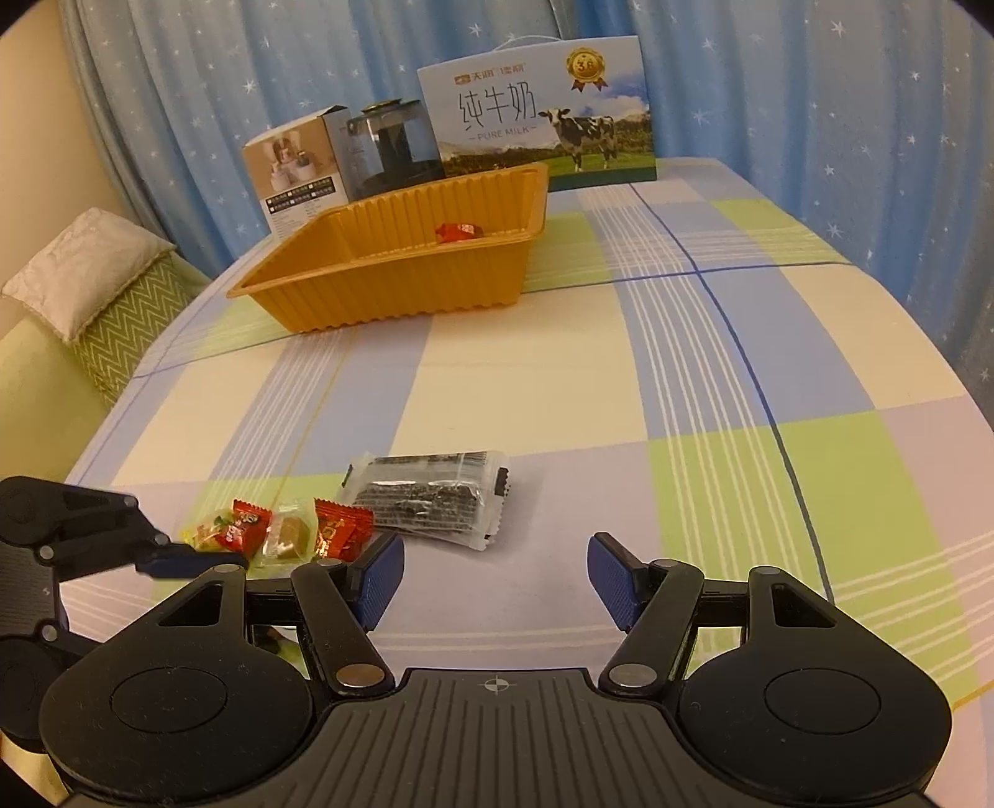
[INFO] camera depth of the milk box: 18.9 in
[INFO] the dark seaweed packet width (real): 1.6 in
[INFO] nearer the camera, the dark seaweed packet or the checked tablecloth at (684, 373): the dark seaweed packet
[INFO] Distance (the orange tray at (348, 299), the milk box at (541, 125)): 13.6 in
